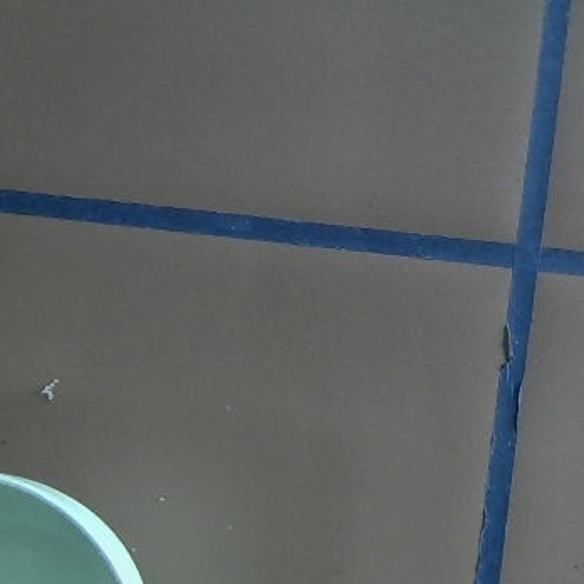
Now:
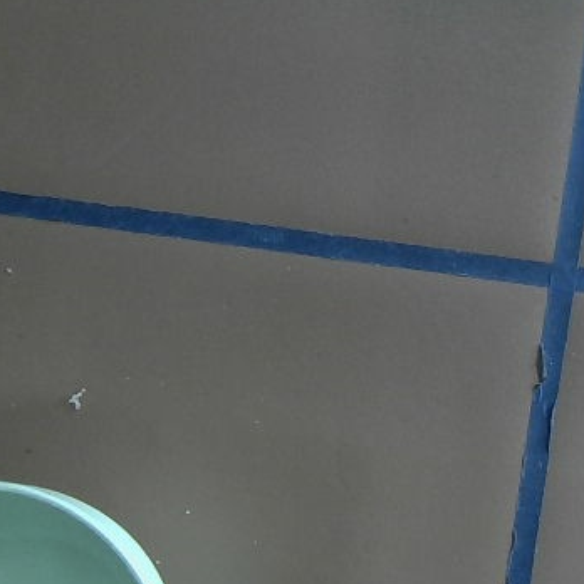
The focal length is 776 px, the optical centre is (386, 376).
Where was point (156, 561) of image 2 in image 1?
[131, 548]
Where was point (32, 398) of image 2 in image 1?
[5, 389]
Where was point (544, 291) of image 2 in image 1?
[508, 271]
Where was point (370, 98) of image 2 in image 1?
[332, 85]
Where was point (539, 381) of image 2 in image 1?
[506, 361]
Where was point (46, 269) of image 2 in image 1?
[16, 261]
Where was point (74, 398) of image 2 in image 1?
[47, 389]
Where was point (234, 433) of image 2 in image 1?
[205, 420]
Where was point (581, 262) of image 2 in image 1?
[544, 242]
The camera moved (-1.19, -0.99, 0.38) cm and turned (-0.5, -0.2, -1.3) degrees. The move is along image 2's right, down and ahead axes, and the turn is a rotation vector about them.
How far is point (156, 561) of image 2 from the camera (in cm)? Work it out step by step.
Same point in image 1: (131, 548)
Lens distortion: small
Corrected for the turn = (131, 548) rotated by (0.5, 0.2, 1.3) degrees = (131, 535)
Disparity in y = 535 - 561 = -26 px
Pixels from centre = 535 - 376 = 159 px
Depth = (focal length * move down - pixels from centre * move ahead) / disparity = (776 * (-0.99) - 159 * 0.38) / (-26) = (-768.24 - 60.42) / (-26) = -828.66 / (-26) = 31.9 cm
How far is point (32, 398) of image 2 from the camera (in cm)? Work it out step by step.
Same point in image 1: (5, 389)
Lens distortion: small
Corrected for the turn = (5, 389) rotated by (0.5, 0.2, 1.3) degrees = (8, 374)
Disparity in x = 8 - 32 = -24 px
Pixels from centre = 8 - 386 = -378 px
Depth = (focal length * move right - pixels from centre * move ahead) / disparity = (776 * (-1.19) - (-378) * 0.38) / (-24) = (-923.44 - (-143.64)) / (-24) = -779.8 / (-24) = 32.5 cm
